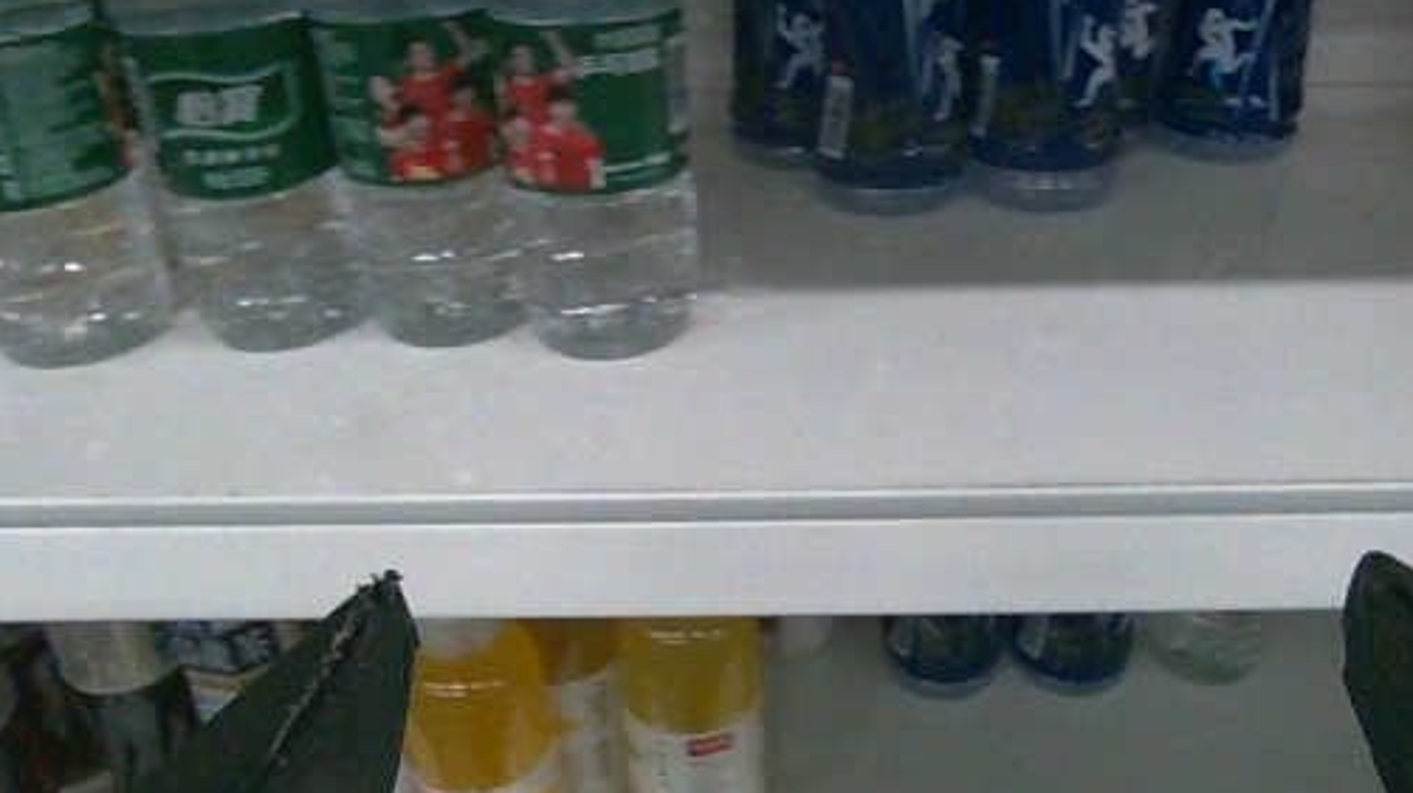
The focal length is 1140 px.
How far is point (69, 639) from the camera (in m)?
0.52
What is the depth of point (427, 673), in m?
0.47
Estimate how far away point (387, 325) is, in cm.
41.5
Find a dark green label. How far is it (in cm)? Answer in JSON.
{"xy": [229, 100], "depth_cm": 36.5}
